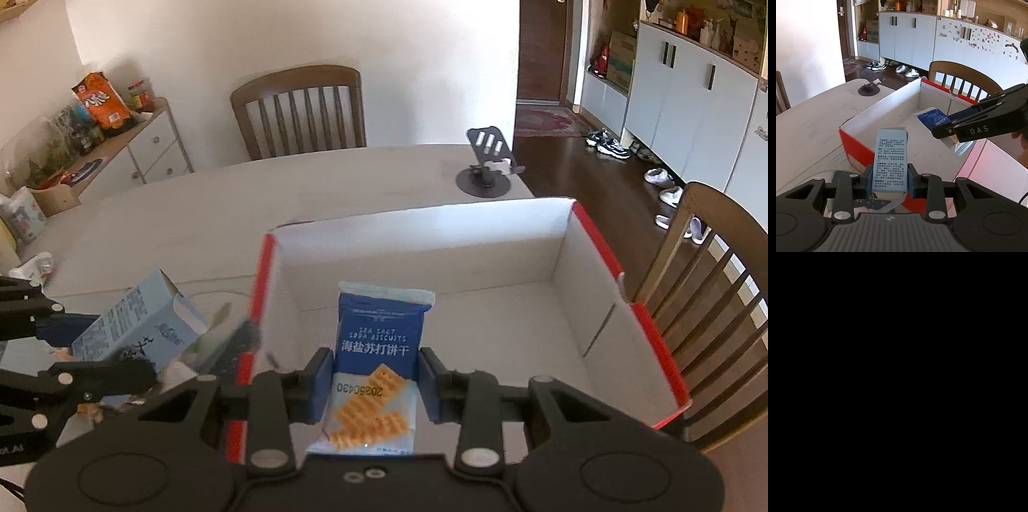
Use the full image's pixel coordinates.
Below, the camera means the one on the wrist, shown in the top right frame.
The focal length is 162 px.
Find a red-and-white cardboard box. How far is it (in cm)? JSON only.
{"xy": [857, 143], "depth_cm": 26.4}
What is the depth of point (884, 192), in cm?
12.6
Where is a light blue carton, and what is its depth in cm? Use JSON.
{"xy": [890, 160], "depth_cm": 13.7}
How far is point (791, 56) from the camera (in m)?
0.918
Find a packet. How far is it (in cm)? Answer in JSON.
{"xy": [931, 118], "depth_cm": 23.5}
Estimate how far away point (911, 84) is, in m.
0.411
